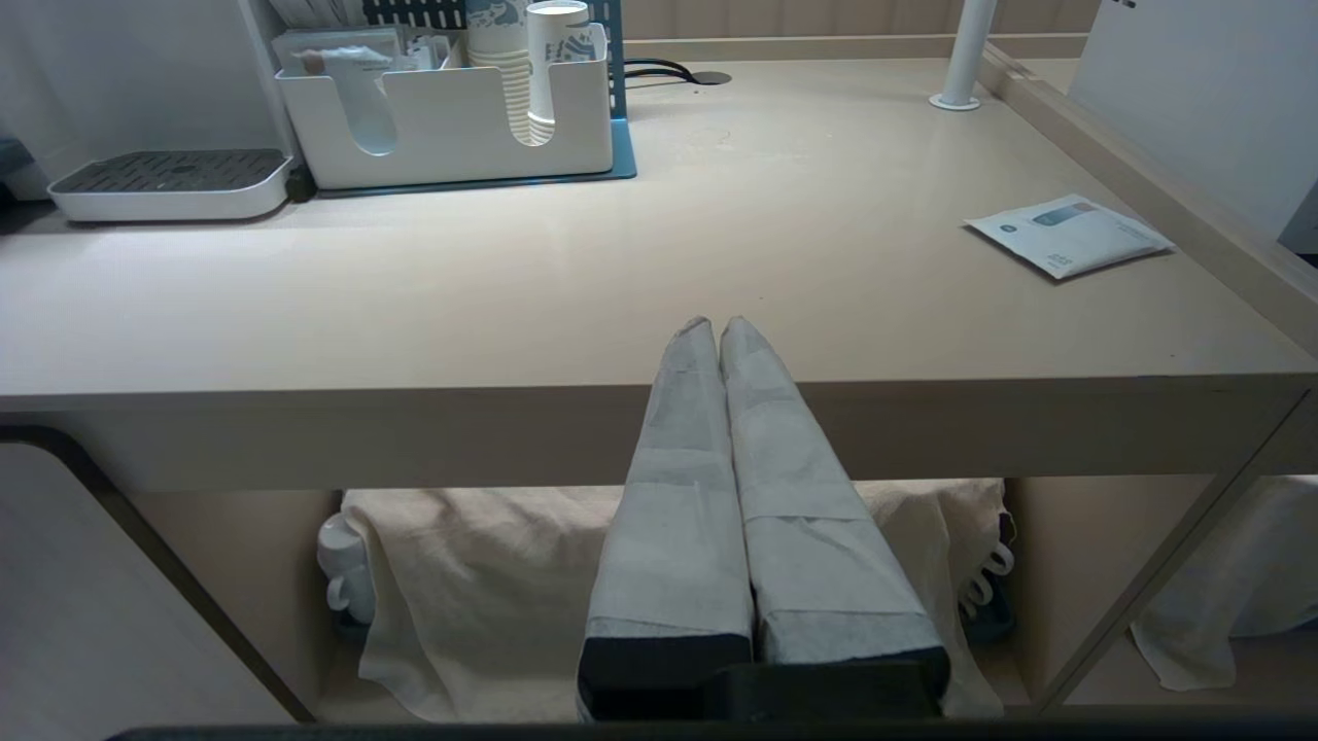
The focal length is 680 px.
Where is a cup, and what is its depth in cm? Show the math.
Location: (560, 42)
Edge pixels: (530, 60), (595, 58)
Apparent size = sqrt((595 - 530)^2 + (60 - 58)^2) = 65 px
Real size: about 5.5 cm
Distance from the camera = focal length * real size / apparent size = 680 * 5.5 / 65 = 57.5 cm
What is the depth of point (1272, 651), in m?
0.78
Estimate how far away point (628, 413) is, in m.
0.42
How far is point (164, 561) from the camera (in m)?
0.55
